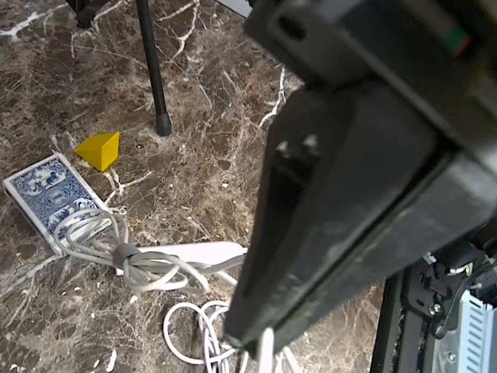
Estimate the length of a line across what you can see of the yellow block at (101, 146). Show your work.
Actual span ≈ 4.5 cm
Opposite edges: (87, 162), (115, 132)
Span in the image = √((115 - 87)² + (162 - 132)²) = 41 px
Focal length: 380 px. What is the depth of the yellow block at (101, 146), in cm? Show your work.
Distance = focal length × actual span / span in the image = 380 × 4.5 / 41 = 41.7 cm
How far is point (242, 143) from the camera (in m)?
0.503
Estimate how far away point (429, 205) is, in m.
0.093
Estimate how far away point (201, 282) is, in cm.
38.6
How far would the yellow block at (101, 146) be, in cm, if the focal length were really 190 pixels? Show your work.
Distance = focal length × actual span / span in the image = 190 × 4.5 / 41 = 20.9 cm
